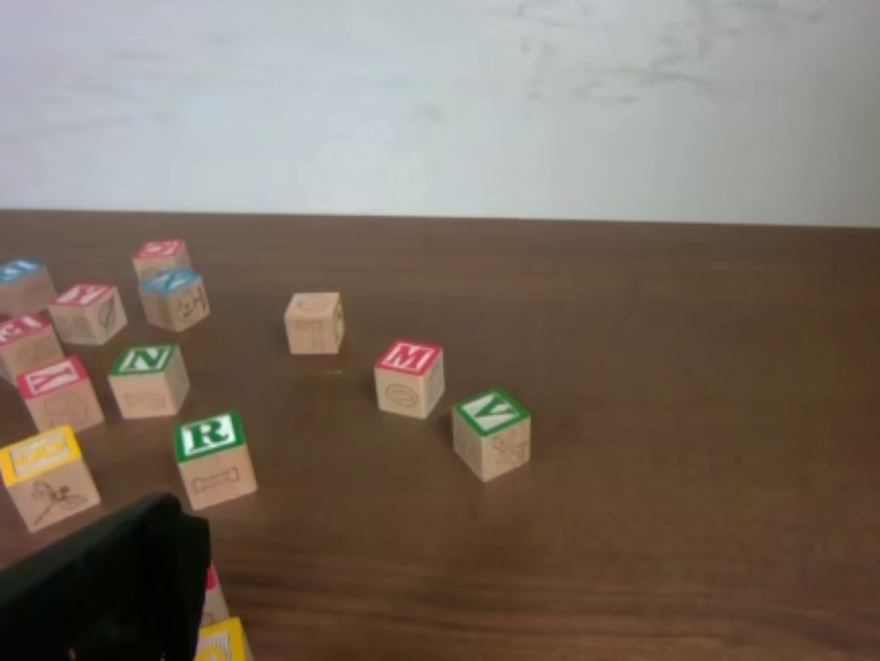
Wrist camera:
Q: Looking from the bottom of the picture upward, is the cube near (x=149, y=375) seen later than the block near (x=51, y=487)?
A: yes
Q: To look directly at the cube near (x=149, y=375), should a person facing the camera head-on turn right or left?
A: right
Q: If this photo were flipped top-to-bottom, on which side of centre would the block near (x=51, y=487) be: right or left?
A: left
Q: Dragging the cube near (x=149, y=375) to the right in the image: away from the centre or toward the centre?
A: toward the centre
